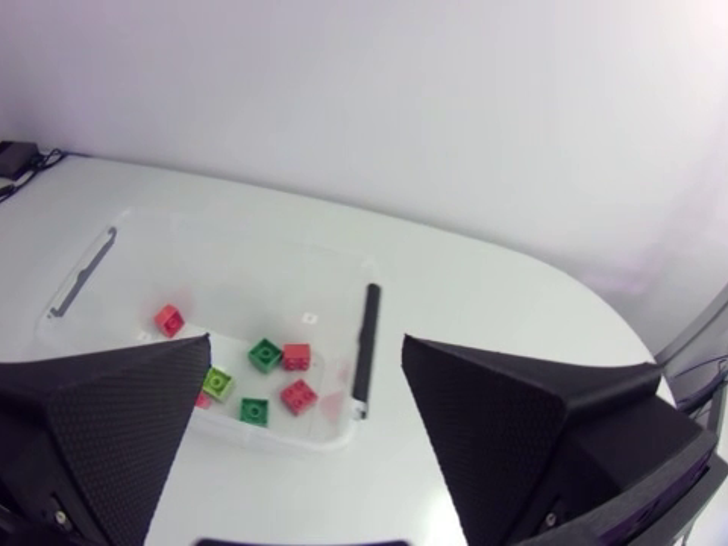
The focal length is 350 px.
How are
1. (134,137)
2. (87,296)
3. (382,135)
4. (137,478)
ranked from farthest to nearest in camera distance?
(134,137), (382,135), (87,296), (137,478)

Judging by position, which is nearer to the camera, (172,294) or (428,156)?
(172,294)

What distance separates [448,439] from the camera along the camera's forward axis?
0.082m

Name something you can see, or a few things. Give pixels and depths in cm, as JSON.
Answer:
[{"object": "container", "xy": [363, 349], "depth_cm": 25.0}, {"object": "bricks", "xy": [264, 357], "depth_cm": 39.4}]

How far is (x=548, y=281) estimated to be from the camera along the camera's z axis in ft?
2.023

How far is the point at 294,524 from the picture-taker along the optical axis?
0.292 metres

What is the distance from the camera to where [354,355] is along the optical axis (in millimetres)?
248

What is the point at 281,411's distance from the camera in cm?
37.5

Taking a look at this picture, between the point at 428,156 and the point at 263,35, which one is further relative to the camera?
the point at 428,156

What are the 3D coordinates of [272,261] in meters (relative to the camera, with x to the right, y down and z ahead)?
(-0.084, -0.010, 0.309)

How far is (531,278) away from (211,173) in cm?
67.7

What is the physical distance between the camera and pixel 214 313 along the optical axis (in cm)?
37.8

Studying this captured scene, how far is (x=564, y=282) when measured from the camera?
625mm

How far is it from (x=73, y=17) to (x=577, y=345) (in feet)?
3.820

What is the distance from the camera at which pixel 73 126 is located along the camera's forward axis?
22.32 inches

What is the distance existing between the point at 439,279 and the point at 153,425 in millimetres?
532

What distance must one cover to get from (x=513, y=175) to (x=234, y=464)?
0.607 meters

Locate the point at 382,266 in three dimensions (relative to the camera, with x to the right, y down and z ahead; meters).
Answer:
(0.031, -0.011, 0.561)
